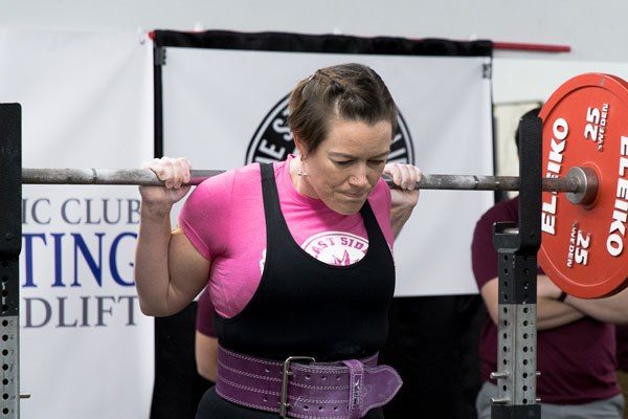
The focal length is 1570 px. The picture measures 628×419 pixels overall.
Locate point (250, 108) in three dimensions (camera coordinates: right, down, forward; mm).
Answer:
(-204, -326, 5083)

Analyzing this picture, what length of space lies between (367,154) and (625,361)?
2.91 metres

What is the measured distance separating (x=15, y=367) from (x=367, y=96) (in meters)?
0.84

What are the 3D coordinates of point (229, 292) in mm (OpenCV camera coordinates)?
(-164, 162, 3061)

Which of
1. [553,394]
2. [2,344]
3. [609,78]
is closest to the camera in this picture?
[2,344]

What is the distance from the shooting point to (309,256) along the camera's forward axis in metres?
3.04

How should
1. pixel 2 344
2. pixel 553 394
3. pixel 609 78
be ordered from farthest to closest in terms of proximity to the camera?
1. pixel 553 394
2. pixel 609 78
3. pixel 2 344

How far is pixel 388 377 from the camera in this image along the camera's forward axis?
3.23 metres

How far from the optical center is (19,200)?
2.95 metres

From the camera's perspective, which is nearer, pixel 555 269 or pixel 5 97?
pixel 555 269

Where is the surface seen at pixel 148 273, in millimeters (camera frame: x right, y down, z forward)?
(-326, 127, 3095)

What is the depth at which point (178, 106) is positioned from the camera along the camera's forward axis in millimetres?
4982

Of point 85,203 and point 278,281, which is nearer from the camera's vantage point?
point 278,281

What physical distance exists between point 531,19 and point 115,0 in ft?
4.88

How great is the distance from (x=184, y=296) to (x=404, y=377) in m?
2.36

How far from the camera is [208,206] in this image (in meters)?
3.11

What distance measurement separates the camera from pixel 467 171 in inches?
212

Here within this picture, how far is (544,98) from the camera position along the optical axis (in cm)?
548

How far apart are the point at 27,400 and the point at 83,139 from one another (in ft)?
2.66

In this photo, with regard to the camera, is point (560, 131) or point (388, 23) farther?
point (388, 23)

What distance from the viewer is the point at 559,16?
5512 mm

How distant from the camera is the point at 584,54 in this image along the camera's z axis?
5551mm

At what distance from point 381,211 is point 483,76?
2.21 m
